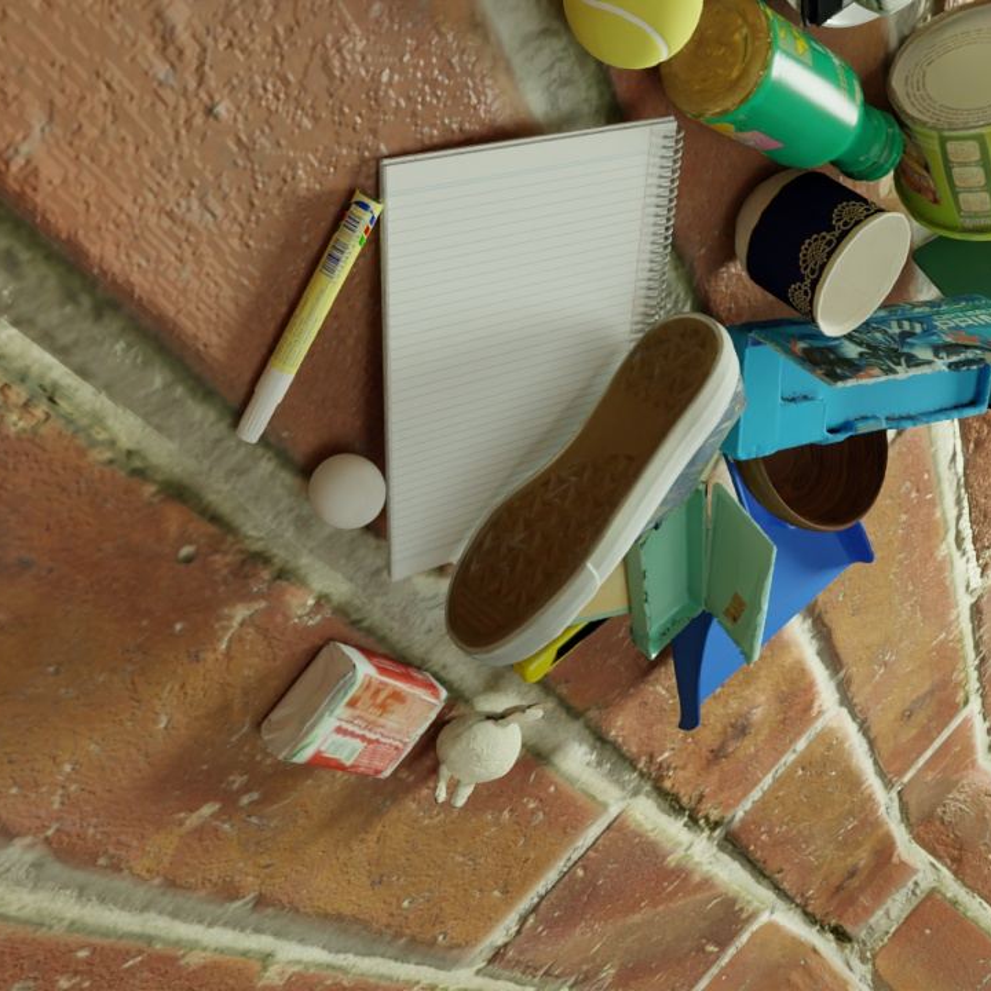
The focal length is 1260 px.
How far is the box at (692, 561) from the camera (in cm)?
91.5
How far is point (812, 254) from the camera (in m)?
0.777
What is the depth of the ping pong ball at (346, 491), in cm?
67.2
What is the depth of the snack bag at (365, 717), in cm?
81.2
